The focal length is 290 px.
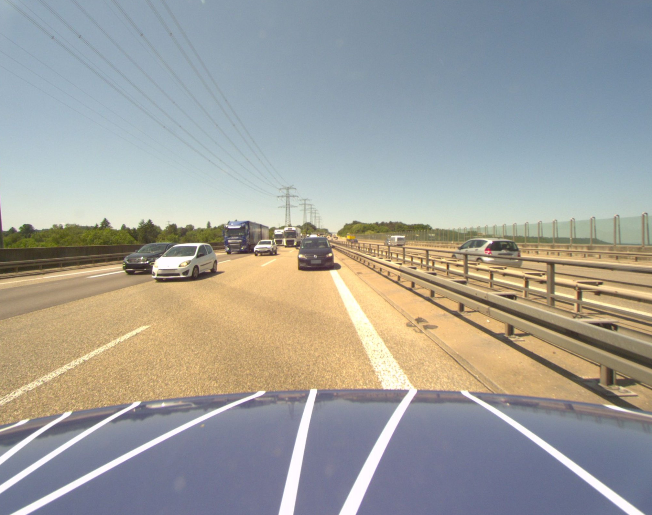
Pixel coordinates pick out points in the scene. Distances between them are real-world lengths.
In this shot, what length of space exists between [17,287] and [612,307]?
18.7m

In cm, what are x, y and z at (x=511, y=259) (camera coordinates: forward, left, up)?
(1192, -723, -3)

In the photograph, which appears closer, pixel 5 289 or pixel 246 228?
pixel 5 289

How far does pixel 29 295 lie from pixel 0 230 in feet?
129

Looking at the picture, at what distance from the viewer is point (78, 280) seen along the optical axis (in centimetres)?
1316

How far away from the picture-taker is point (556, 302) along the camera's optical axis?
7882 millimetres

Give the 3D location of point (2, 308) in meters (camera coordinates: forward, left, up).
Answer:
(7.77, 8.88, -1.40)

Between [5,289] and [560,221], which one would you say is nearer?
[5,289]

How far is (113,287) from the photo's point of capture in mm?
11027

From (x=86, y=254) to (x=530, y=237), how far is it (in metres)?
42.7

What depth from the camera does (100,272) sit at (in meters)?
16.9

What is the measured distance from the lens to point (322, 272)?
14274 millimetres

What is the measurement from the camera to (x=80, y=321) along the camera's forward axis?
20.8 ft

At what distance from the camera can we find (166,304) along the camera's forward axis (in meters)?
7.91

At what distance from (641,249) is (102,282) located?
3451 cm

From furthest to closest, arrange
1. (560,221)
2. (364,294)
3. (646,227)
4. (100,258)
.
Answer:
(560,221)
(646,227)
(100,258)
(364,294)

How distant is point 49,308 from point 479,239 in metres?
47.3

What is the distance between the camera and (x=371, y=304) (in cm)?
734

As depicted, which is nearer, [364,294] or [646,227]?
[364,294]

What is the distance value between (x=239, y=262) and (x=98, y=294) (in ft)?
38.7

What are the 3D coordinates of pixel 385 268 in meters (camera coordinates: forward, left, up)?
(9.29, -1.83, -0.33)

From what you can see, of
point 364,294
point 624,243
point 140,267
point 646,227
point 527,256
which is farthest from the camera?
point 624,243

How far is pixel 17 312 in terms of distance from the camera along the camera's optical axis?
24.0 ft
